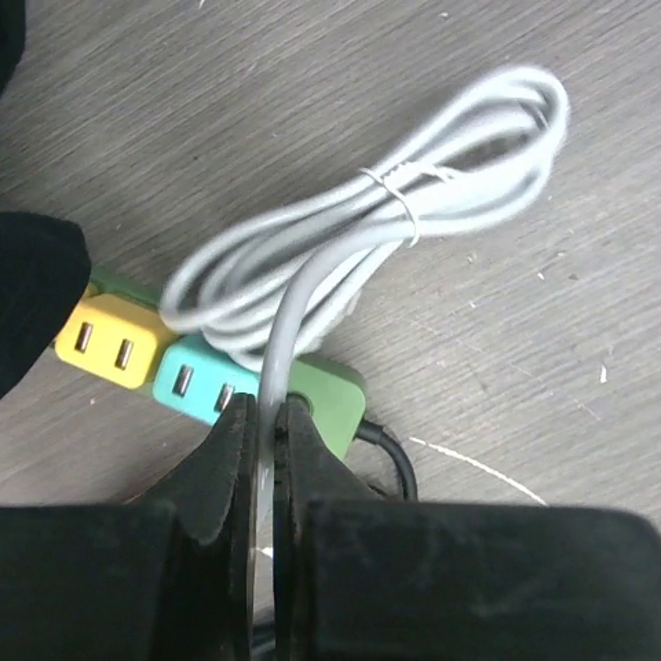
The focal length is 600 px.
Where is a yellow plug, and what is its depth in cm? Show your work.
Pixel: (116, 338)
Edge pixels: (99, 377), (132, 302)
Span in the image = √((132 − 99)² + (377 − 302)²) = 82 px
True span ≈ 3.4 cm
Depth = focal length × true span / span in the image = 600 × 3.4 / 82 = 24.9 cm
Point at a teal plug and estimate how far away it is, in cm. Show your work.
Pixel: (201, 378)
Edge pixels: (183, 413), (222, 354)
Span in the image = √((222 − 183)² + (413 − 354)²) = 71 px
True span ≈ 2.8 cm
Depth = focal length × true span / span in the image = 600 × 2.8 / 71 = 23.7 cm
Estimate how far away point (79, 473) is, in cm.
32.9
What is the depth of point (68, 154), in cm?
30.6
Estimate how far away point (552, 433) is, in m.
0.294
